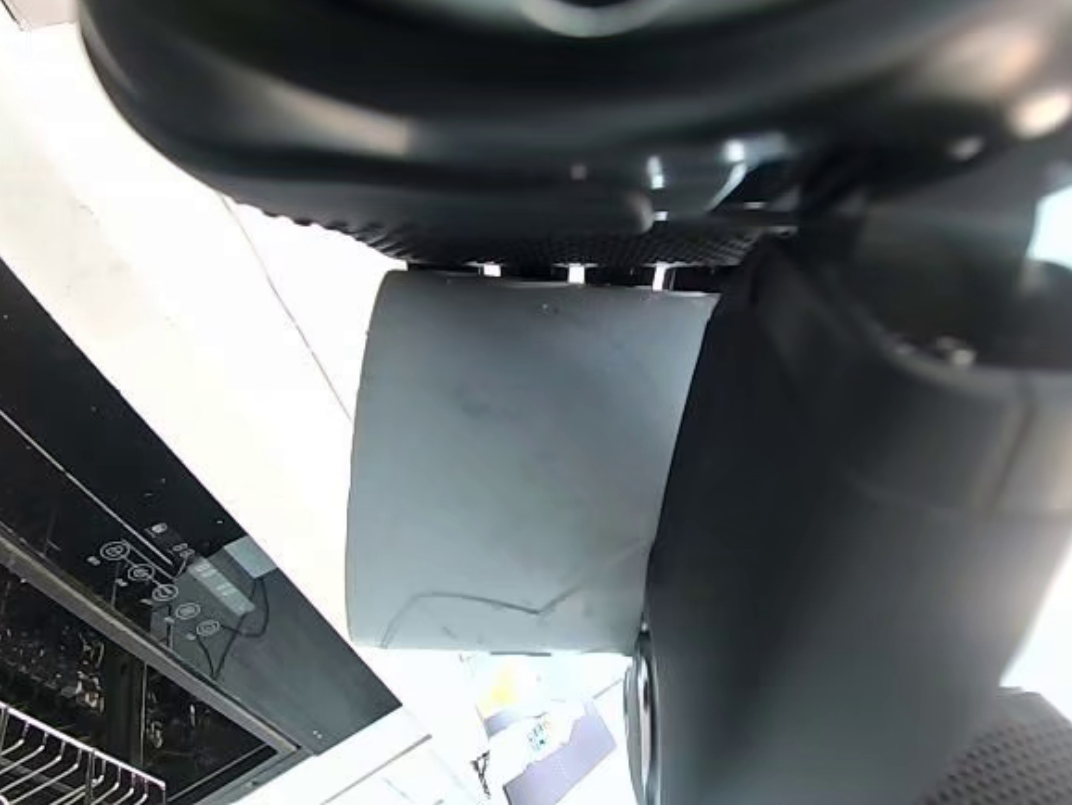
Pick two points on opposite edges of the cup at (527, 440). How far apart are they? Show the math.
Physical size: about 5.2 cm
Edges: (513, 654), (539, 284)
Size in the image = sqrt((539 - 513)^2 + (654 - 284)^2) = 371 px
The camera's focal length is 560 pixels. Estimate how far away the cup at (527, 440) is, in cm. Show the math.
Depth = focal length * physical size / size in the image = 560 * 5.2 / 371 = 7.8 cm
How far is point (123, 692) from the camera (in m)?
0.421
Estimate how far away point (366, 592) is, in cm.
7.5
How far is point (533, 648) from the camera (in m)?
0.076
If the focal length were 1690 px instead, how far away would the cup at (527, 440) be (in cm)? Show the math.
Depth = focal length * physical size / size in the image = 1690 * 5.2 / 371 = 23.7 cm
